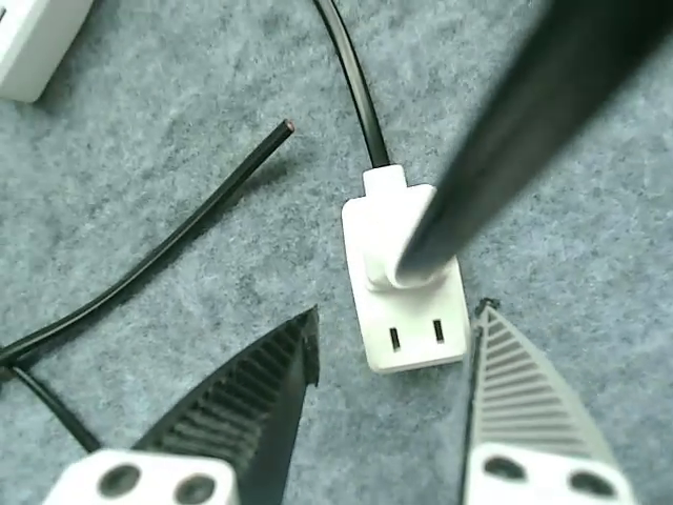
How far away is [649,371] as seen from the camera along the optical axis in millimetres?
141

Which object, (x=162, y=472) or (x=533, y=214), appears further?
(x=533, y=214)

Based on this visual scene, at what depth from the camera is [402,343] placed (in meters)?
0.128

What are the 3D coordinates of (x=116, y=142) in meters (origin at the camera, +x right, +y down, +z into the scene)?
(-0.070, -0.035, 0.151)

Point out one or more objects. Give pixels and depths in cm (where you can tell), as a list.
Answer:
- carpet (159, 138): 15.0 cm
- white outlet socket (405, 285): 12.2 cm
- blurred black cable (515, 117)

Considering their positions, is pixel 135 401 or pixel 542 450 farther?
pixel 135 401

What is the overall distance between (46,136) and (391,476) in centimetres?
15.5

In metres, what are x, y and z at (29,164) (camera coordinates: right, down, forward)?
(-0.100, -0.028, 0.155)

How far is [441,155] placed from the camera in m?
0.143

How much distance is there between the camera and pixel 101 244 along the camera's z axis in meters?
0.154

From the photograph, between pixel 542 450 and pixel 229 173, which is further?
pixel 229 173

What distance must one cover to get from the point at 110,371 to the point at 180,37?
4.29 inches

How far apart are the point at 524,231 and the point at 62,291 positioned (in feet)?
0.485

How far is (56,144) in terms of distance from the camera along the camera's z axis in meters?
0.154

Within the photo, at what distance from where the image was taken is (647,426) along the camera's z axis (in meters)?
0.142

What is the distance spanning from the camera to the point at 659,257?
0.455 ft

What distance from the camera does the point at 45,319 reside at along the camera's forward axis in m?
0.157

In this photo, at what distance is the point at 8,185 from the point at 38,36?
5.0 cm
